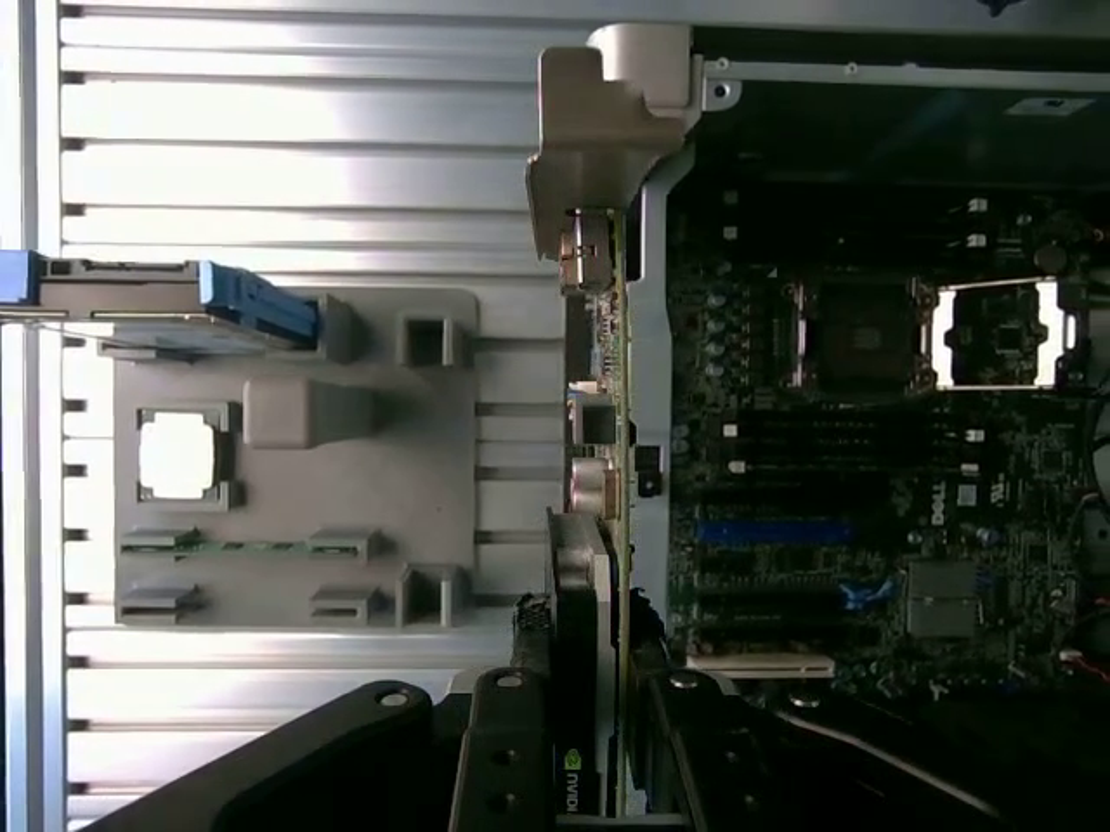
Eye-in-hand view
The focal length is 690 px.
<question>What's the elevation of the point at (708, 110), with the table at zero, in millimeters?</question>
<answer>Its height is 162 mm.</answer>
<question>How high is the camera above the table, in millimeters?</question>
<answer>The camera is at 420 mm.</answer>
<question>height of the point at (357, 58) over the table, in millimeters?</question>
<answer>It's 0 mm up.</answer>
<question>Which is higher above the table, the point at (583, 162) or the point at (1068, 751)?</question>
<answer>It's the point at (583, 162).</answer>
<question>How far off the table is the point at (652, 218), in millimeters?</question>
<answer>Its height is 149 mm.</answer>
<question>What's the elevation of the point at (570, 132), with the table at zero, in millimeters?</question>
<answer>It's 302 mm up.</answer>
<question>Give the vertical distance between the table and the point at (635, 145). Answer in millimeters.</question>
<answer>Its height is 301 mm.</answer>
